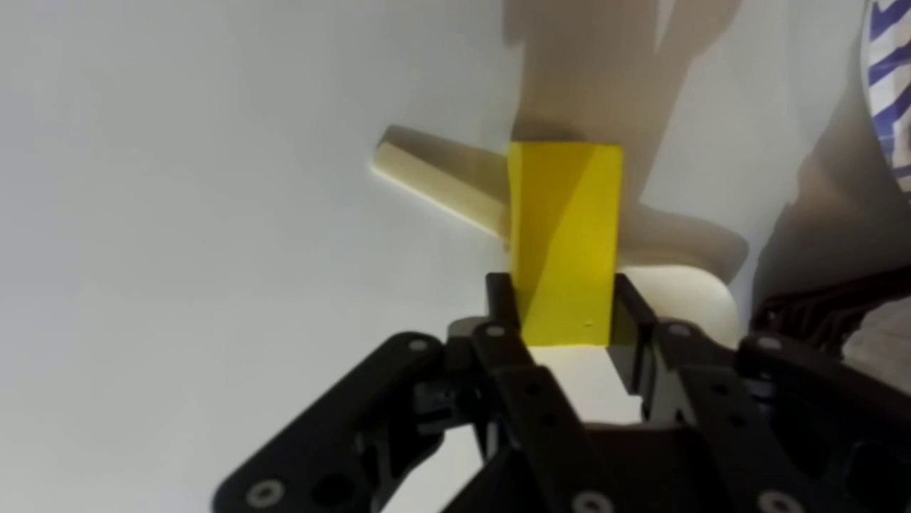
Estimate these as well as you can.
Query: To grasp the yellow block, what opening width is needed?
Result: 32 mm
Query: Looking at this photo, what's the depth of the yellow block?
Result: 156 mm
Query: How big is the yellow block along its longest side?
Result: 61 mm
